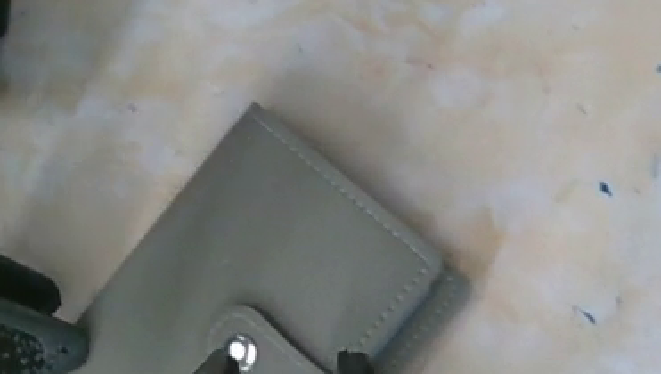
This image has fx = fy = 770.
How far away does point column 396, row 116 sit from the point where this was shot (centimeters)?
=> 22.3 cm
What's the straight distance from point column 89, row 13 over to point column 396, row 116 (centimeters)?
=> 10.6 cm
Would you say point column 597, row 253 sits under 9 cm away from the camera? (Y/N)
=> N
